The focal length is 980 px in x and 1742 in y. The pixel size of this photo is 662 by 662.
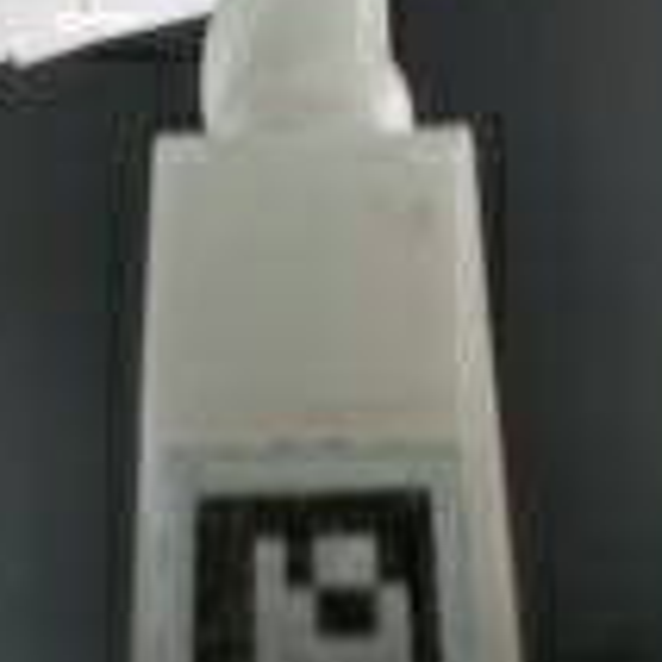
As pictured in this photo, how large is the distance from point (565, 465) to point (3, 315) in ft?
0.559

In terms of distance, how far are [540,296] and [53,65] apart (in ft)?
0.437

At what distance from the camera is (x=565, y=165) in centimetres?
24.8

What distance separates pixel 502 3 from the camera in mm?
221

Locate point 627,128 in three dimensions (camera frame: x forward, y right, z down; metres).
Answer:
(0.243, 0.071, -0.028)

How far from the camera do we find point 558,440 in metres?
0.305

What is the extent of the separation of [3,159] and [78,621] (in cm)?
13.4

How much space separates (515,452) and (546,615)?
0.064 meters

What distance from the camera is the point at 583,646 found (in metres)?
0.367

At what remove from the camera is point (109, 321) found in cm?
26.7

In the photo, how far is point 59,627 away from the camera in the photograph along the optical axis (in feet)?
1.130

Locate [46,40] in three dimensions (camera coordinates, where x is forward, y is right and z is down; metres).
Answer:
(0.181, -0.053, -0.031)

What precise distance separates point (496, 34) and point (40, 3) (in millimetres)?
102

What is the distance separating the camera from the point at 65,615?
1.120ft

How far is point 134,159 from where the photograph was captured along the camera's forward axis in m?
0.238

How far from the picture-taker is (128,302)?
0.264m

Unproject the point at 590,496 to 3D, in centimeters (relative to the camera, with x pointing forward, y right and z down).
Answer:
(32.0, 8.2, 2.9)

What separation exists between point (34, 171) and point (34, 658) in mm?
150
